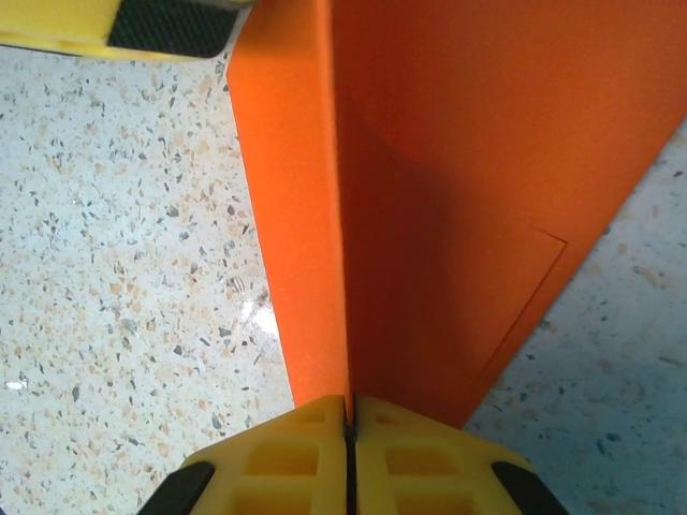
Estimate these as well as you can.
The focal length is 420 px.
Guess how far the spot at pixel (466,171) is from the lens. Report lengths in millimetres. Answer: 87
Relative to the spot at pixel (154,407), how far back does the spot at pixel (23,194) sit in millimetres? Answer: 22
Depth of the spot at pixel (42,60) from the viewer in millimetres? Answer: 142
